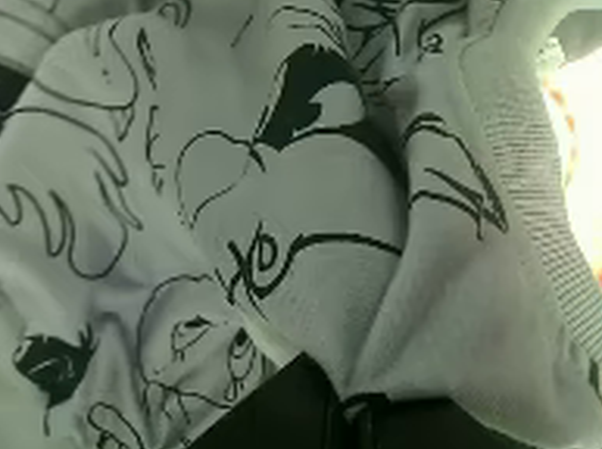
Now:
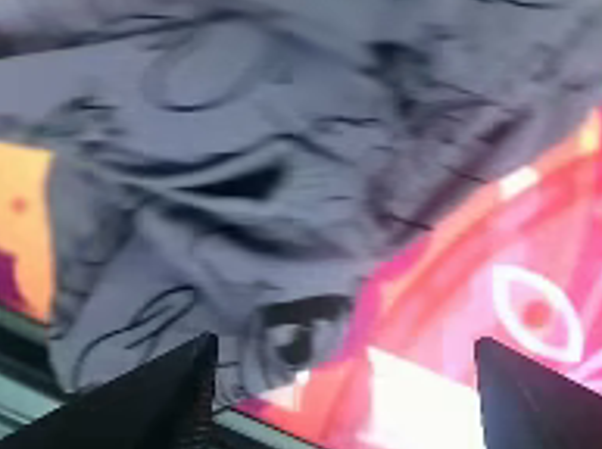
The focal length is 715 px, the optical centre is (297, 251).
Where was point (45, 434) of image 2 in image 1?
on the gripper
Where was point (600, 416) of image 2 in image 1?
on the gripper
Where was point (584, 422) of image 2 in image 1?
on the gripper
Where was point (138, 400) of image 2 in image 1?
on the gripper
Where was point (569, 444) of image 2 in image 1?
on the gripper
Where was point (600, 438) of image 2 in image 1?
on the gripper
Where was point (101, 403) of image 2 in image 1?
on the gripper
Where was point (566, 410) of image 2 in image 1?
on the gripper
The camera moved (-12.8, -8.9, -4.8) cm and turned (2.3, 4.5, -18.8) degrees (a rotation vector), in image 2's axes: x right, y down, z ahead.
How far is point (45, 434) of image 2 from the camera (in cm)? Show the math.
Match in image 1: it moves with the camera, so can't triangulate
Depth ≈ 11.4 cm
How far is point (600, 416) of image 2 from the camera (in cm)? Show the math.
Match in image 1: it moves with the camera, so can't triangulate
Depth ≈ 12.5 cm
